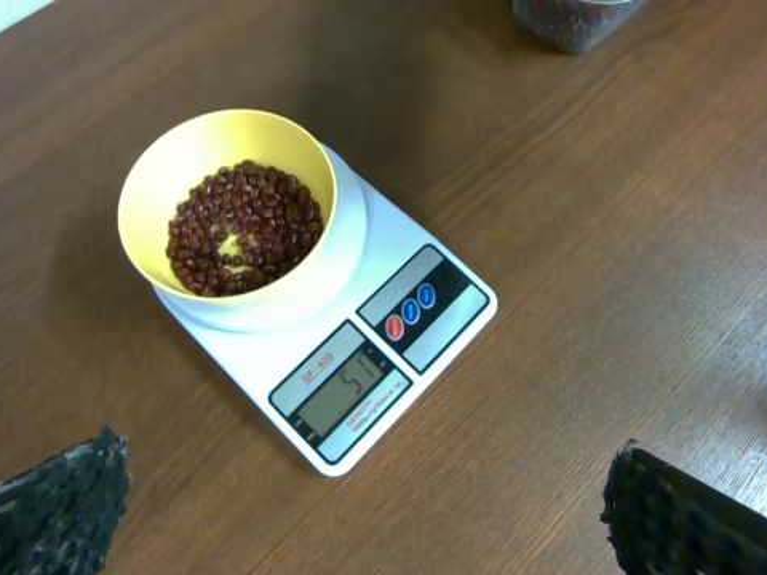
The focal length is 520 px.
Input: State whether the yellow bowl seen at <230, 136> appears left or right of the gripper.
Output: Left.
Input: What's the spacing between the jaw tips and the display seen at <347, 385>?
Output: Around 21.3 centimetres.
Input: in gripper-cam coordinates, is the yellow bowl an up move or a down move?
Output: Up.
Input: Robot, how far forward along the approach axis is the yellow bowl from your fingertips?
Output: Around 25.4 centimetres.
